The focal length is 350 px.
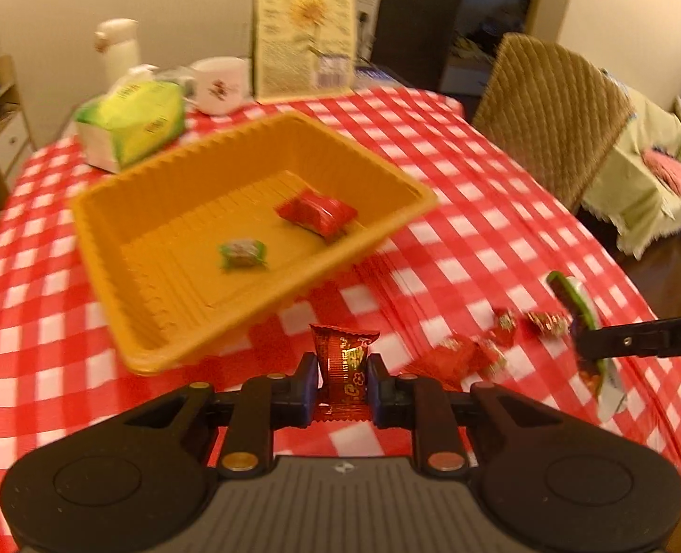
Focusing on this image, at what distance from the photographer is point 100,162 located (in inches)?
14.80

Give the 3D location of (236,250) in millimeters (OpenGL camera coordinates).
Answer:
(-91, 23, -298)

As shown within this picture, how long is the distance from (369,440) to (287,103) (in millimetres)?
541

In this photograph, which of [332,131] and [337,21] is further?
[337,21]

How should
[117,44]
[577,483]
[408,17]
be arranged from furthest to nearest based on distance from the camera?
[408,17]
[117,44]
[577,483]

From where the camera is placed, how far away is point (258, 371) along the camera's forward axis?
0.244 metres

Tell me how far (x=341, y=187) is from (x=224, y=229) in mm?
129

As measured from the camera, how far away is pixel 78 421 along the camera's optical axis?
7.47 inches

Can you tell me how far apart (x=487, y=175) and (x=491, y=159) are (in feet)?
0.215

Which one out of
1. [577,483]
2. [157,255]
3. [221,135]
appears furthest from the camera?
[221,135]

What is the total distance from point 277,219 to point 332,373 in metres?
0.238

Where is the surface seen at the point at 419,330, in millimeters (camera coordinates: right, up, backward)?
(64, -44, -281)

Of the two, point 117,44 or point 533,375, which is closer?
point 533,375

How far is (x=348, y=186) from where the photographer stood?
35.7cm

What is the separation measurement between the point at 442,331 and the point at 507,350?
6.4 centimetres

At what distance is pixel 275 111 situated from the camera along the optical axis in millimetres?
522

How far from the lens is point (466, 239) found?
371mm

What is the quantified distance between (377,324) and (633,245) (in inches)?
75.42

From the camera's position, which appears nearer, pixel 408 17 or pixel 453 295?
pixel 453 295

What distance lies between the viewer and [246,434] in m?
0.069

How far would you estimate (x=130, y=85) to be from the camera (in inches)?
14.04

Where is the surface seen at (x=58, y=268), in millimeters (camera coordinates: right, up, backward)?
(-291, 8, -276)

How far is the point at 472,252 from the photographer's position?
1.171ft
